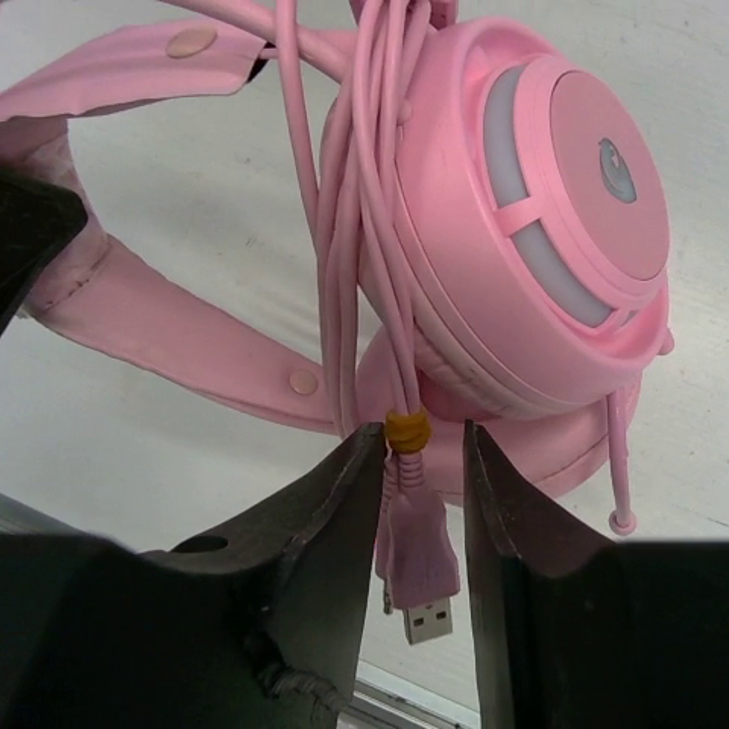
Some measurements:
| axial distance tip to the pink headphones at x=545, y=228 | 2.4 cm |
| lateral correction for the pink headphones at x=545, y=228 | right by 2.8 cm |
